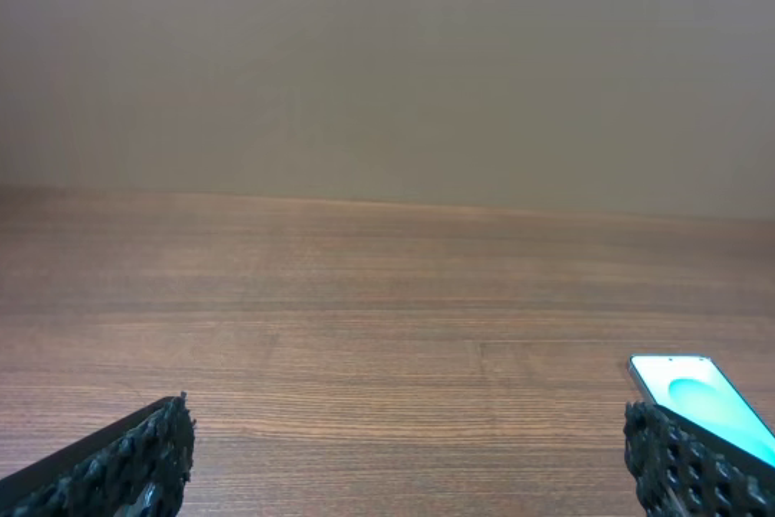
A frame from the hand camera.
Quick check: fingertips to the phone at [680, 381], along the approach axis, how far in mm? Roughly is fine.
207 mm in the pointing direction.

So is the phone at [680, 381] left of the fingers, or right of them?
Going by the photo, right.

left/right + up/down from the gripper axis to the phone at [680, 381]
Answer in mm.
Move the gripper 201 mm right and 167 mm down.

